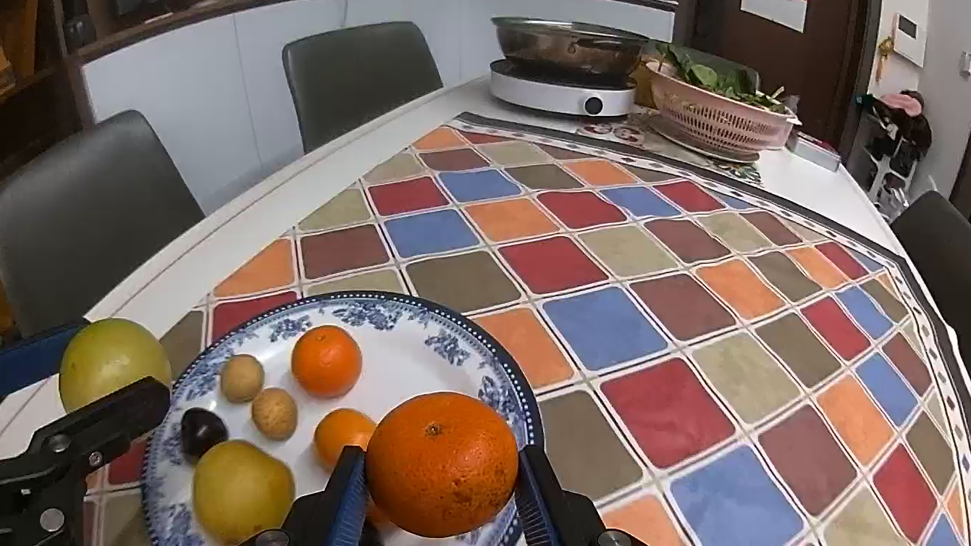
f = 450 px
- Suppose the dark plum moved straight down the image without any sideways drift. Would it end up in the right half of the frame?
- No.
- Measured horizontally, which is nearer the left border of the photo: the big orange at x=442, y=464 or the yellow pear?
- The yellow pear.
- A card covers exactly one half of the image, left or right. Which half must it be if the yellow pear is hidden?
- Left.
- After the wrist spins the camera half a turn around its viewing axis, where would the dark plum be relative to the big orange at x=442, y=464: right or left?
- Right.
